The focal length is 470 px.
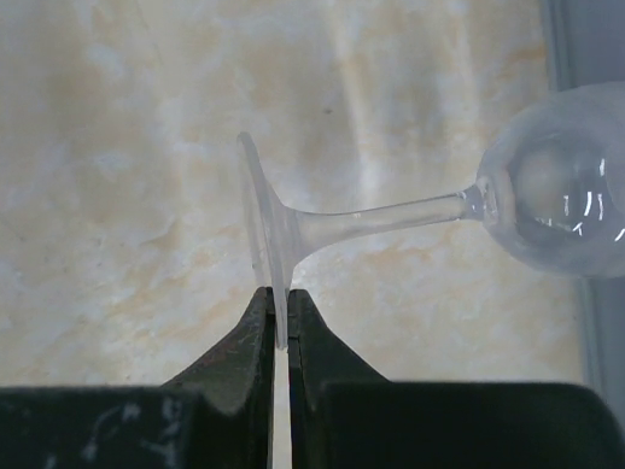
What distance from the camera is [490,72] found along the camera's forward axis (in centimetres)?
33.5

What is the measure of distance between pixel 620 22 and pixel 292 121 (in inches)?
10.14

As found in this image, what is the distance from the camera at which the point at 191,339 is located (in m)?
0.30

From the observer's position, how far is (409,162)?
32.7cm

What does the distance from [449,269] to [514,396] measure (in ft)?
1.06

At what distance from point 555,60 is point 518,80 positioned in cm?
3.7

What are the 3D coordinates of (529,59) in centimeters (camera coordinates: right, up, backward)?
(15.6, 12.6, -34.2)

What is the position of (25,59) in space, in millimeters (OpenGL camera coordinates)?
(-159, 97, -255)

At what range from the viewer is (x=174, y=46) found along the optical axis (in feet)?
0.90

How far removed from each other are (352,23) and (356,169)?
0.09 m

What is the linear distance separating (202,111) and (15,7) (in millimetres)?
113

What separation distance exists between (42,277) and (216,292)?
0.10 m

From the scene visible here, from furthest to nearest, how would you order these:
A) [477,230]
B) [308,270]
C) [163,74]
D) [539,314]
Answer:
[539,314], [477,230], [308,270], [163,74]

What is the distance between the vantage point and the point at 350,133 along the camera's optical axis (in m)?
0.31

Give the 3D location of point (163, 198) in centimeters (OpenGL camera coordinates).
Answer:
(-9.1, 2.2, -28.5)

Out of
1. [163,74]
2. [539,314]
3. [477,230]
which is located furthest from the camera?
[539,314]

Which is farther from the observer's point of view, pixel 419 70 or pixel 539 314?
pixel 539 314

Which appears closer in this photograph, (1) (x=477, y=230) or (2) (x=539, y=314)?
(1) (x=477, y=230)

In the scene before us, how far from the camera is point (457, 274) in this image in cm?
34.8

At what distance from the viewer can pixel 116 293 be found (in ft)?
0.93

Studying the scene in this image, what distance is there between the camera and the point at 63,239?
0.27m

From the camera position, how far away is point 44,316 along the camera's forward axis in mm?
274

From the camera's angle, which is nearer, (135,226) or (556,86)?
(135,226)
